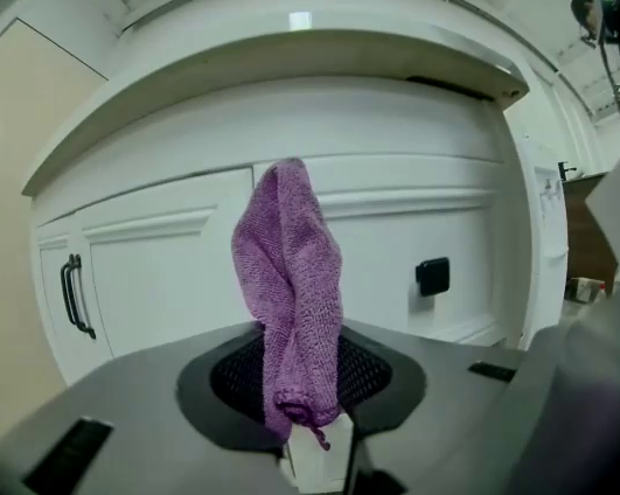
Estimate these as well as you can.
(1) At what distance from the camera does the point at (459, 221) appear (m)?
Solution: 0.147 m.
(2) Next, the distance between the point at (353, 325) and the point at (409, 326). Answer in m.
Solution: 0.097 m.
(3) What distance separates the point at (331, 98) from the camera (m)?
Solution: 0.135 m.
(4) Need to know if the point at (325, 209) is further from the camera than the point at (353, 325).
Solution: Yes.
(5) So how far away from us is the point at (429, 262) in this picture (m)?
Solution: 0.131 m.
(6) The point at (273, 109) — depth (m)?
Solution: 0.132 m.
